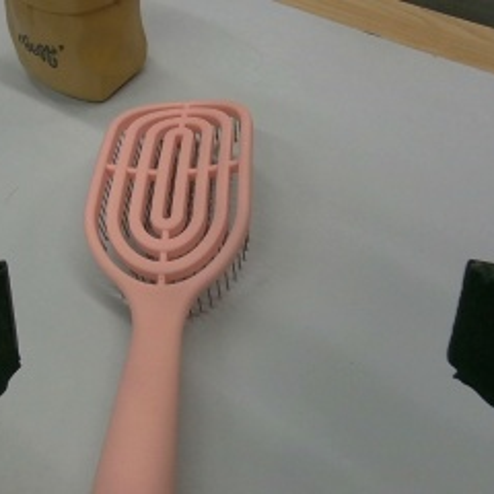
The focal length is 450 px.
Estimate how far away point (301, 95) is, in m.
0.28
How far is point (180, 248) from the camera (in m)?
0.19
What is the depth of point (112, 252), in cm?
21.0
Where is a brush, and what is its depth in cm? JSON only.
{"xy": [173, 206], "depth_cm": 19.6}
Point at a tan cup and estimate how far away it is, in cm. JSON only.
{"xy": [77, 46], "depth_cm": 24.7}
